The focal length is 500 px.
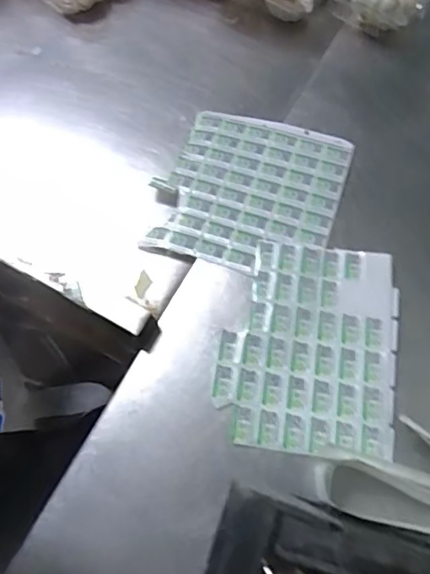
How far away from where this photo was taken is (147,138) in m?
0.524

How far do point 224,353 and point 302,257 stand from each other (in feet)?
0.354

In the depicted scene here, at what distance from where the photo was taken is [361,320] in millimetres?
429

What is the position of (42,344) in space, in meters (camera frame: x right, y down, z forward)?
(-0.395, 0.124, 1.238)

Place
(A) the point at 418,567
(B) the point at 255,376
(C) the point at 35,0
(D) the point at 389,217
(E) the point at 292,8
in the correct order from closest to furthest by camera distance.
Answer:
(A) the point at 418,567
(B) the point at 255,376
(D) the point at 389,217
(E) the point at 292,8
(C) the point at 35,0

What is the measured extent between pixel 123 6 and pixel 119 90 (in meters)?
0.134

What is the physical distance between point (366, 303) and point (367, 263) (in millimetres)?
36

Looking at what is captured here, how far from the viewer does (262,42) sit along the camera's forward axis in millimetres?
570

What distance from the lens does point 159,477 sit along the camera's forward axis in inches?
16.30

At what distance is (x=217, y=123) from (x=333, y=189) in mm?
146

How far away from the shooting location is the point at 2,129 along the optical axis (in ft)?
1.743

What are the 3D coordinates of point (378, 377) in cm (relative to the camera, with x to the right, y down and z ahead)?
(13.4, 7.2, 41.4)

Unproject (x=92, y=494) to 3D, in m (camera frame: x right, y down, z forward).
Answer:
(-0.088, 0.148, 0.412)

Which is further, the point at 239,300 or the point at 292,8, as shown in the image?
the point at 292,8

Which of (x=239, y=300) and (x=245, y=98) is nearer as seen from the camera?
(x=239, y=300)

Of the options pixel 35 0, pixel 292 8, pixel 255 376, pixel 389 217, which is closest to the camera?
pixel 255 376

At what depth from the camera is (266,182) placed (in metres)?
0.482

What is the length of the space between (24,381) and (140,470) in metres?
0.904

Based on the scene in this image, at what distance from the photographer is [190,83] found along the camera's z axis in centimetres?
54.5

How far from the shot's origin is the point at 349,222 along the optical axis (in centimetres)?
46.3

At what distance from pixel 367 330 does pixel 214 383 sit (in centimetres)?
13.5

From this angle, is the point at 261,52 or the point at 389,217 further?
the point at 261,52

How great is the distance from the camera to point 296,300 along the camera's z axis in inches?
17.27
